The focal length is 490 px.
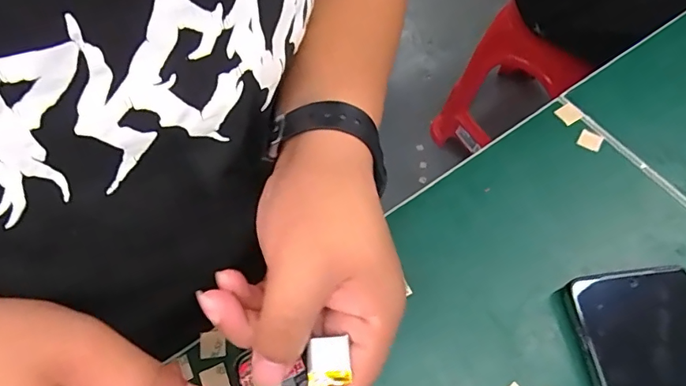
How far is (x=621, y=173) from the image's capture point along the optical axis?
1.172 ft

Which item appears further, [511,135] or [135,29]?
[511,135]

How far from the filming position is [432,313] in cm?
31.0

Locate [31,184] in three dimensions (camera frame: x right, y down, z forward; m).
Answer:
(-0.147, -0.004, 0.225)

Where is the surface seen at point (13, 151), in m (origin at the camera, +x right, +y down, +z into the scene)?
(-0.143, -0.018, 0.207)

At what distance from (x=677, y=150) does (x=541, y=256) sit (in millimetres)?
148

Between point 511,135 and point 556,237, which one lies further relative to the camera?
point 511,135

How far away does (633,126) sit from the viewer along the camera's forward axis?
15.52 inches

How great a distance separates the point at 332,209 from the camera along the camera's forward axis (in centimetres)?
22.2

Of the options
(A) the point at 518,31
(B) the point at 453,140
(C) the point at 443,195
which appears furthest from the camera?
(B) the point at 453,140

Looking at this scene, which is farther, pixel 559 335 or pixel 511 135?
pixel 511 135

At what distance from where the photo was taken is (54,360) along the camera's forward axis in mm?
183

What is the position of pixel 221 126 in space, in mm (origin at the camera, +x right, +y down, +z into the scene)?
(-66, -36, 260)

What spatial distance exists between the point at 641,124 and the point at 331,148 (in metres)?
0.286

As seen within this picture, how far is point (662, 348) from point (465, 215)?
13.5 cm

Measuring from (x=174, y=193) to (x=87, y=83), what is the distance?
3.40 inches

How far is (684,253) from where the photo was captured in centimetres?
32.5

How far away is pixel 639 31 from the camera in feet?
2.245

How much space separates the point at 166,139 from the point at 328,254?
106 millimetres

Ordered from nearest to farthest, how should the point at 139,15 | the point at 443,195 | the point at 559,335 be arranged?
the point at 139,15 < the point at 559,335 < the point at 443,195

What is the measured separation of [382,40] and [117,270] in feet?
0.752

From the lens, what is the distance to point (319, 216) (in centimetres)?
21.8

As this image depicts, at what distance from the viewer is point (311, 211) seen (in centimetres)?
22.0
